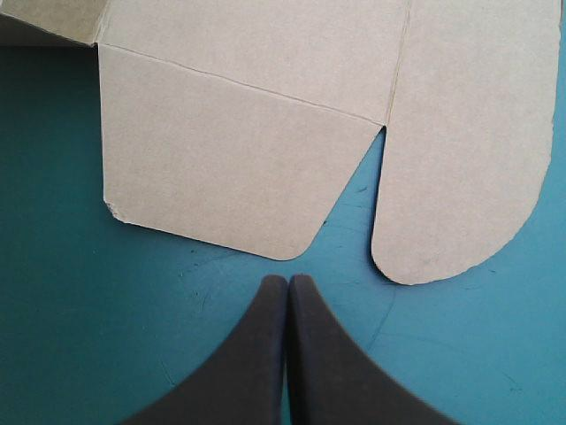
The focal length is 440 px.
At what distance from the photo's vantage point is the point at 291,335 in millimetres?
99

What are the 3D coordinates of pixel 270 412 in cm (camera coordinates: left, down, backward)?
(0.2, 3.1, -6.2)

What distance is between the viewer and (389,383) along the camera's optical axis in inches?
2.82

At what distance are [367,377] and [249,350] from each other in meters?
0.022

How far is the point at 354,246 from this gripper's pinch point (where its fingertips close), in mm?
120

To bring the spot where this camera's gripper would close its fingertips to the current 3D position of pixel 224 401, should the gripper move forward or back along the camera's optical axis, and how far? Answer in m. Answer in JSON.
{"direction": "back", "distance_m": 0.058}

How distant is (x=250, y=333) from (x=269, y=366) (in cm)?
1.2

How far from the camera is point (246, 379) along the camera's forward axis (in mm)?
72

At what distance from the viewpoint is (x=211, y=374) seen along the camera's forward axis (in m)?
0.073

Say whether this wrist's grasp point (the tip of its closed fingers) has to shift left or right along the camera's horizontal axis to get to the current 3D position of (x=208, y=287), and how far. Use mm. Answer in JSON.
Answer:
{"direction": "left", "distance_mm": 41}

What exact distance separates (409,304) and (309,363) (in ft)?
0.571

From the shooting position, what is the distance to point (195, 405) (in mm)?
63

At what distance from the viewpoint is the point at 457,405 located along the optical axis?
229 millimetres

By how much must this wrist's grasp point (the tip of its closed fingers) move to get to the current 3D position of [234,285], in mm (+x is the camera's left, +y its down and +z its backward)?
(27, 18, -111)

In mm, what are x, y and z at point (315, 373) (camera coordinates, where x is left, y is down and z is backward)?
(-6, 31, -74)

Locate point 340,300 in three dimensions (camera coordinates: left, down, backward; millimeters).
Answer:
(-31, 58, -234)

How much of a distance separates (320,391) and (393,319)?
0.180 metres

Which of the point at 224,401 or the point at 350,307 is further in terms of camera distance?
the point at 350,307

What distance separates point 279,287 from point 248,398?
0.146 feet

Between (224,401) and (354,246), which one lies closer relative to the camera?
(224,401)

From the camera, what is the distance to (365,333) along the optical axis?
0.768 feet

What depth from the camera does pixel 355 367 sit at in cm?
7.7

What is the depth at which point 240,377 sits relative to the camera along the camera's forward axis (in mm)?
72

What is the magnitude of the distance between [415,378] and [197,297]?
0.400 ft
